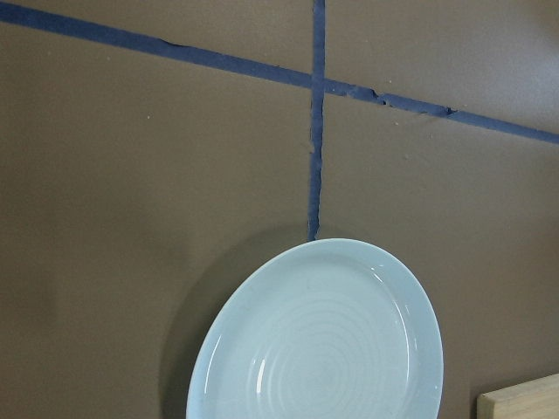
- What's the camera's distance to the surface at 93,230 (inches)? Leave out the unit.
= 8.3
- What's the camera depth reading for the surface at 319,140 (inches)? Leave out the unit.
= 10.8
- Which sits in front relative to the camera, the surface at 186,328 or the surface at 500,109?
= surface at 186,328
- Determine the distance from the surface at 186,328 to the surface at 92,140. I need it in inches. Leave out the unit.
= 4.5
